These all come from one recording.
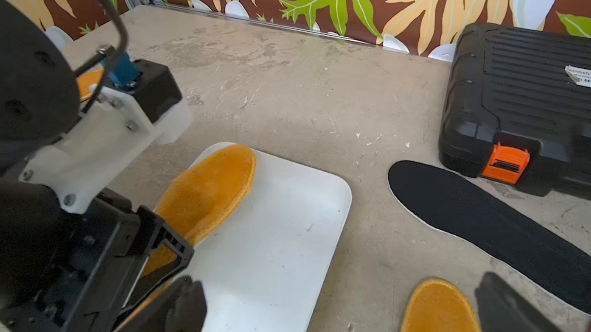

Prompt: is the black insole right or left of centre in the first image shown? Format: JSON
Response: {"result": "right"}

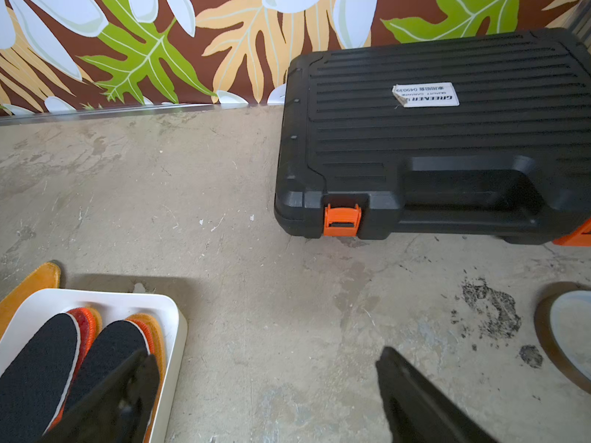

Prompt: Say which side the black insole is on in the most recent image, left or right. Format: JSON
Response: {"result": "left"}

